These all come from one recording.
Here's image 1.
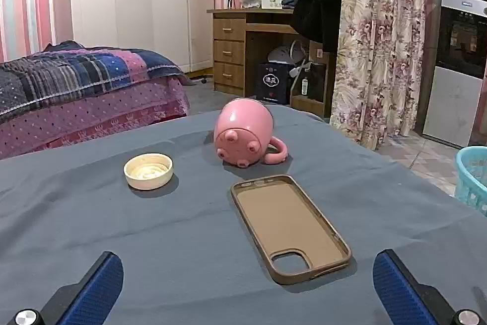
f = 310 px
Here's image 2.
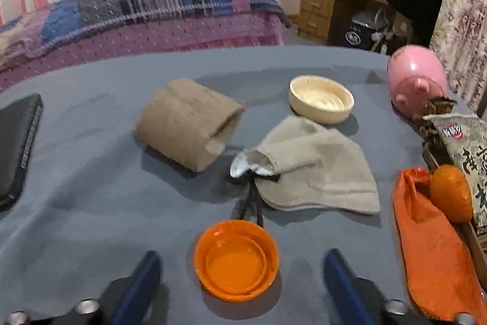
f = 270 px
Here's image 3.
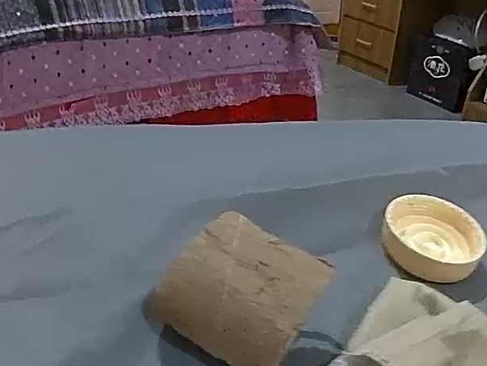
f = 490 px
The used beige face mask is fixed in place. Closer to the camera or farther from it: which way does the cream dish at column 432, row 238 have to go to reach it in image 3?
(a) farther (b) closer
(b) closer
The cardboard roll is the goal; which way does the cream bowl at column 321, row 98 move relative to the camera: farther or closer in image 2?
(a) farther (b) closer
(b) closer
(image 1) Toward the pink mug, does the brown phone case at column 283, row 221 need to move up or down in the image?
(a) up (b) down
(a) up
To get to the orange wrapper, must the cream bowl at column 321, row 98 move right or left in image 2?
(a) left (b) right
(b) right
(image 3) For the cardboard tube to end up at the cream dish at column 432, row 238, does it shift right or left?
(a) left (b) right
(b) right
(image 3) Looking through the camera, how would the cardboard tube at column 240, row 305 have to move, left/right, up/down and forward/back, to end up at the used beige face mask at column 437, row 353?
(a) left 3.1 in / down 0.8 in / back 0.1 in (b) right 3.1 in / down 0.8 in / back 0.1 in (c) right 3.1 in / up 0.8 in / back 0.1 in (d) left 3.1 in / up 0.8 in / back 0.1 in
(b) right 3.1 in / down 0.8 in / back 0.1 in
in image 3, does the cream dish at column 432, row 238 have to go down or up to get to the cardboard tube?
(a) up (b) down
(b) down
